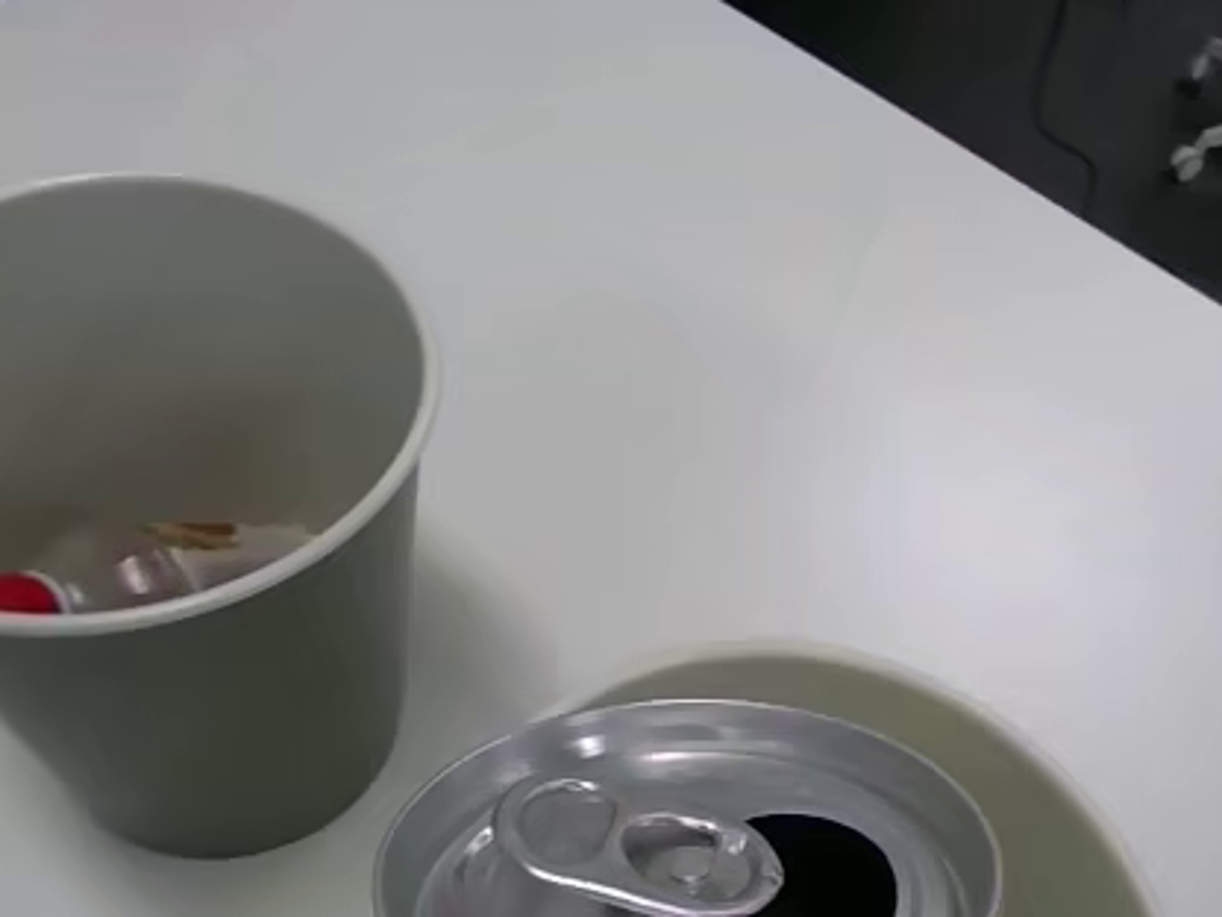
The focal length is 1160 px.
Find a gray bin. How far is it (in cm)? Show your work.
Pixel: (124, 348)
Edge pixels: (215, 189), (215, 853)
Apparent size = 853 − 189 = 664 px
Actual size ≈ 27.3 cm
Distance from the camera = focal length × actual size ÷ apparent size = 1160 × 27.3 ÷ 664 = 47.7 cm
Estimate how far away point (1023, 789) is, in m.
0.333
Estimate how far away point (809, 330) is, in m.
0.761
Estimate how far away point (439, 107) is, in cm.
84.4
